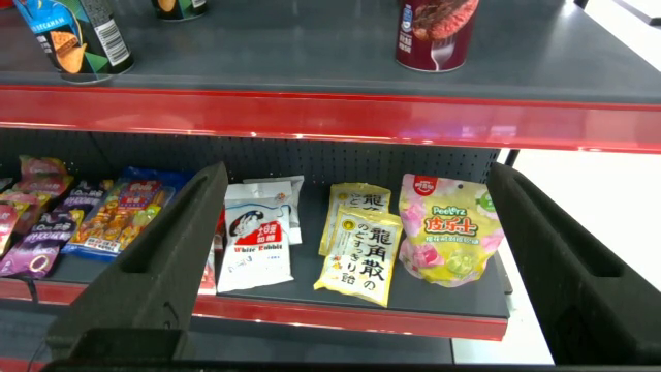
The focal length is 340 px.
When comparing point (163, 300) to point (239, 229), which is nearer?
point (163, 300)

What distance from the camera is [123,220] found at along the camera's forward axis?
697mm

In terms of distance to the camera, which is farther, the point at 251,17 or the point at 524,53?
the point at 251,17

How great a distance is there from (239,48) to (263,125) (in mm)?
116

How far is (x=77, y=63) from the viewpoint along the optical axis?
29.7 cm

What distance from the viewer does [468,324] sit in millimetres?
589

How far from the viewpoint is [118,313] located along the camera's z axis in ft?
0.219

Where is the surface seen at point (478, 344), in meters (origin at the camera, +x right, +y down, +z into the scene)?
(0.450, 0.484, 1.049)

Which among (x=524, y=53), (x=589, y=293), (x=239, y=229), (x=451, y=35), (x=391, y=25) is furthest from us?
(x=239, y=229)

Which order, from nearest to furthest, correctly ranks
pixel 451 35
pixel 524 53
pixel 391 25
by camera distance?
pixel 451 35 < pixel 524 53 < pixel 391 25

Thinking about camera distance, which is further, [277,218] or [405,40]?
[277,218]

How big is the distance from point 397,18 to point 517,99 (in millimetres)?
208

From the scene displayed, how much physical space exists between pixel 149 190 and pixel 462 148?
67.9cm

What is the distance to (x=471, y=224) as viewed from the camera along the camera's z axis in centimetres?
53.5

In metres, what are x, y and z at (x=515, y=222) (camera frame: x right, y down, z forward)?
(0.058, 0.011, 0.108)

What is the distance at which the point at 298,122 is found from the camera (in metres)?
0.295

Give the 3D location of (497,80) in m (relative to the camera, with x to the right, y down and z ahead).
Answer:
(0.141, -0.091, 0.292)

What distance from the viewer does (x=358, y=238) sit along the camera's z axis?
662 mm

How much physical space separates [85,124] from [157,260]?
31.3 centimetres

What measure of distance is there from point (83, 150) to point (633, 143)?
984mm

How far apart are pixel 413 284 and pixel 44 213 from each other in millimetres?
810

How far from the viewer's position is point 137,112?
30.8 centimetres

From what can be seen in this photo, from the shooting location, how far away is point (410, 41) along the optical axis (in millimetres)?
293
